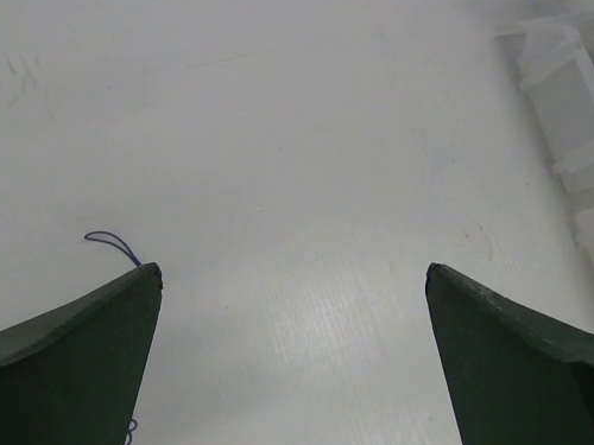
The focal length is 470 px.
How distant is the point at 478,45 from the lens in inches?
18.10

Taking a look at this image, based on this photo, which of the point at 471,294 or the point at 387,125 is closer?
the point at 471,294

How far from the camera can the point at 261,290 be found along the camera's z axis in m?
0.369

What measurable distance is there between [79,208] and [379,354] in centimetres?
26.2

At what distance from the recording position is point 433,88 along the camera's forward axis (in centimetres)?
43.9

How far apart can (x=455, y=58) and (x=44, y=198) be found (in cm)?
38.7

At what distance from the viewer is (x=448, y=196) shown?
417 mm

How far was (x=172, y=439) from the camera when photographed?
0.335 metres

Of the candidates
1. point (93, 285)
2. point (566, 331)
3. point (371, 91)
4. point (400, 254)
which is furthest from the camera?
point (371, 91)

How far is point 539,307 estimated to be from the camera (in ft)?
1.345

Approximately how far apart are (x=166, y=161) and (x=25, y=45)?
0.151 meters

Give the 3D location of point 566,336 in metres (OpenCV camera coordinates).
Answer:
(0.051, 0.022, 0.087)

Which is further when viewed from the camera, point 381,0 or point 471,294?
point 381,0

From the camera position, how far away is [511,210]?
426 millimetres

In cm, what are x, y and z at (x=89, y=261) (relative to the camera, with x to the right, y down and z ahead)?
(-15.6, 3.0, 35.0)

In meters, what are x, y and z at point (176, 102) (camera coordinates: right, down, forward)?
(-0.101, -0.100, 0.389)

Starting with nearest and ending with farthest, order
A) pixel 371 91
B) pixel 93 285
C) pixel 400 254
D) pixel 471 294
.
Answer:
pixel 471 294 < pixel 93 285 < pixel 400 254 < pixel 371 91

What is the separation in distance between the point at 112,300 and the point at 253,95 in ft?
1.050

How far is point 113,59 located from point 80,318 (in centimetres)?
34.7

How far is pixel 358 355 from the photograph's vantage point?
14.64 inches

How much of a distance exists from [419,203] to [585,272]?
0.558 ft

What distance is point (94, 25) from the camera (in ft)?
1.283

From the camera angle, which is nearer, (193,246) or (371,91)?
(193,246)
